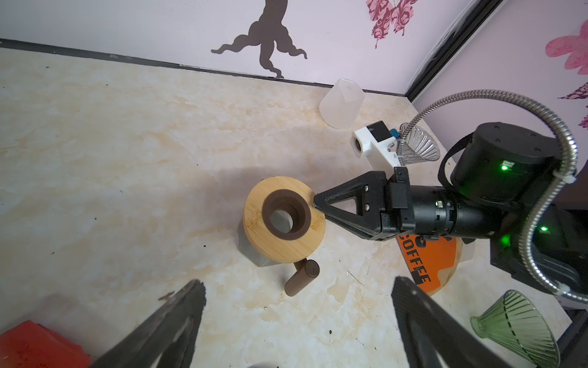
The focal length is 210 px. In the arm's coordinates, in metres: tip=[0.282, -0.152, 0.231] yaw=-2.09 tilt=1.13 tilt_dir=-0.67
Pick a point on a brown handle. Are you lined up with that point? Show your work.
Brown handle: at (307, 267)
Spot straight below the gripper: (242, 324)
Error right in the picture ~ 0.055 m
Error up in the picture ~ 0.047 m
Picture right, in the arm's axes = (cos(yaw), sin(yaw)) = (cos(-2.09), sin(-2.09)) = (-0.496, -0.868)
Picture up, in the arm's axes = (-sin(yaw), cos(yaw)) = (0.868, -0.496)
Move = error right * picture right + error up * picture up = 0.055 * (-0.496, -0.868) + 0.047 * (0.868, -0.496) = (0.014, -0.071) m
New position = tip + move = (0.282, -0.152) + (0.014, -0.071) = (0.296, -0.223) m
Length of the move = sqrt(0.014**2 + (-0.071)**2) = 0.072 m
Lined up (within 0.02 m)? 0.072 >= 0.02, so no
